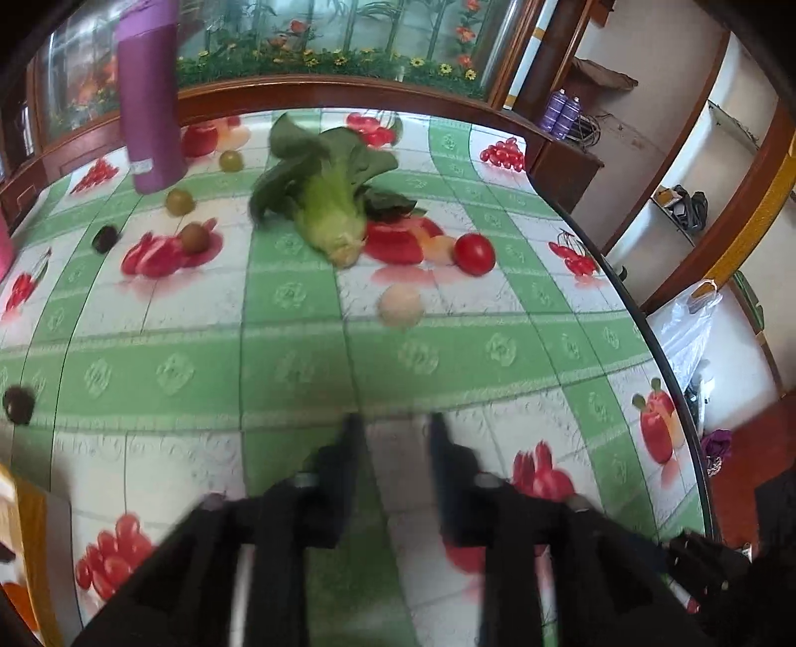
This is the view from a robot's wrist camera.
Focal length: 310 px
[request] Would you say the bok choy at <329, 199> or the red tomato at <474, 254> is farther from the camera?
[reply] red tomato
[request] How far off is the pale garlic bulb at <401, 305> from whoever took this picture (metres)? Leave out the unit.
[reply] 0.189
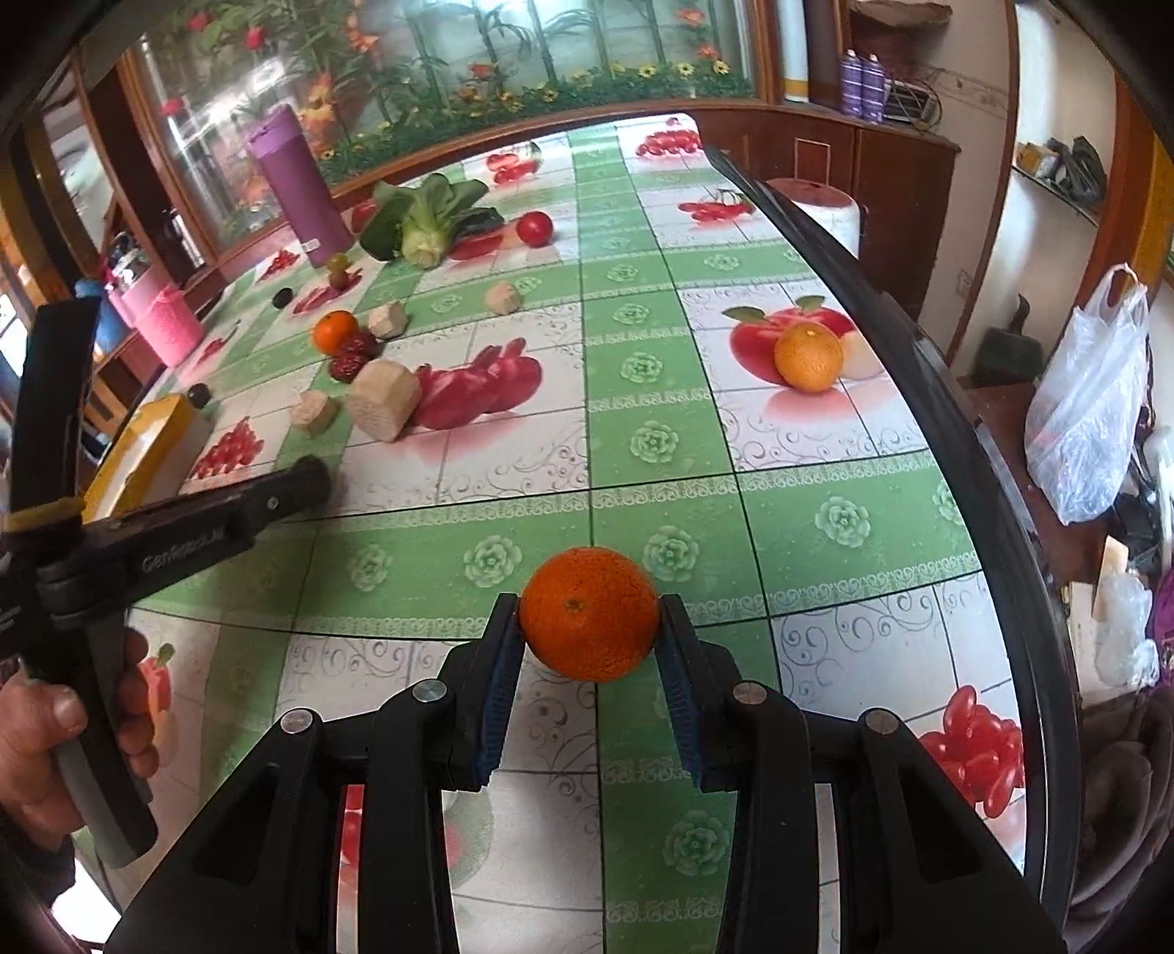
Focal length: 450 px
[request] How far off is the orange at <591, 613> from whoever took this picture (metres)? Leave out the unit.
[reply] 0.102
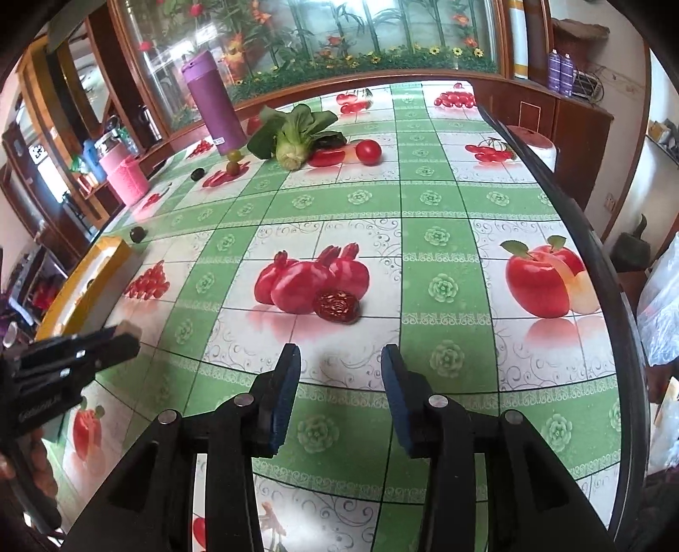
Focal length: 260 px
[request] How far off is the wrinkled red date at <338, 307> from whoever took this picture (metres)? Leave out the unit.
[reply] 0.164
